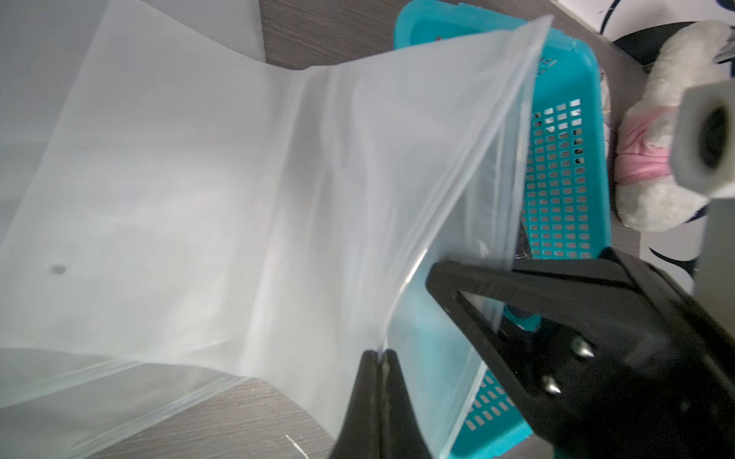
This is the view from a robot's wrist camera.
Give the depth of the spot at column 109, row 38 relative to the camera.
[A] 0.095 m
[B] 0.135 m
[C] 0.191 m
C
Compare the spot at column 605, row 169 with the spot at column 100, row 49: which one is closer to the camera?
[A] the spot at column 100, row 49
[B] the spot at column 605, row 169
A
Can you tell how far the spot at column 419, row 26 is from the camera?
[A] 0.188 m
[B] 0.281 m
A
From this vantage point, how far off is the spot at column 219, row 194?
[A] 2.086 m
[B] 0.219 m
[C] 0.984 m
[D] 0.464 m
B
